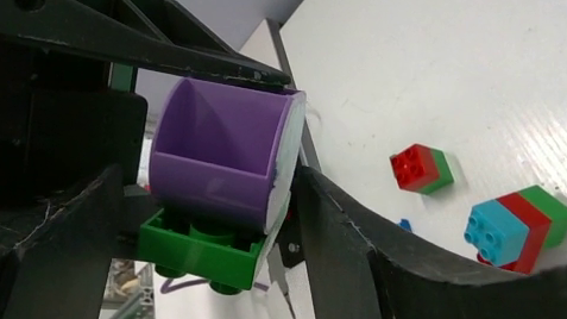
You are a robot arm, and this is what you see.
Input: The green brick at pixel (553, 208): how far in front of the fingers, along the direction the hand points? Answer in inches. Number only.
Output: 3.1
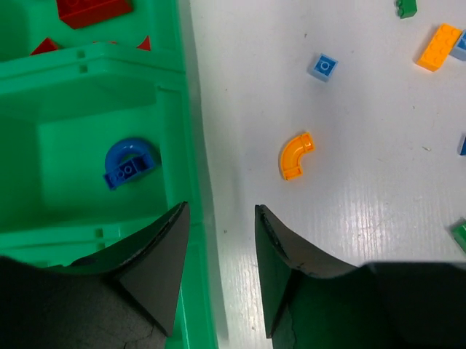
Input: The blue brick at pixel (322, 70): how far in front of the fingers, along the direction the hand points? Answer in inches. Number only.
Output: 5.4
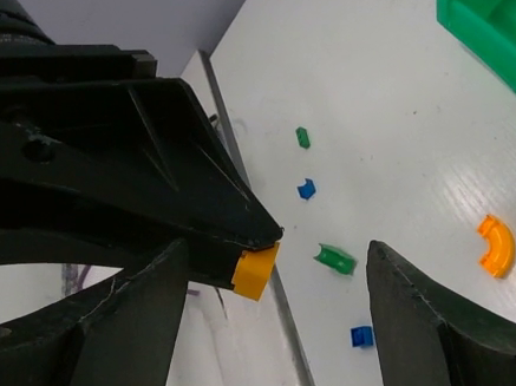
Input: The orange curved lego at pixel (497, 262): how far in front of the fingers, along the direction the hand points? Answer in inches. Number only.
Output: 3.3
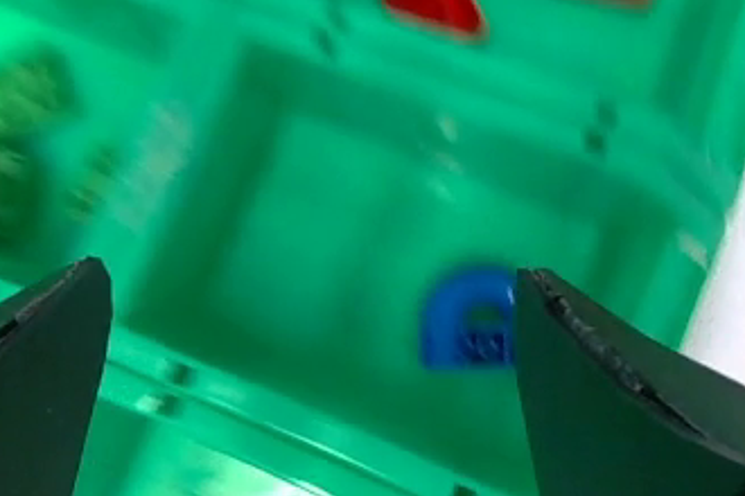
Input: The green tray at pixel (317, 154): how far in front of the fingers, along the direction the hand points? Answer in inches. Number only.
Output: 5.9
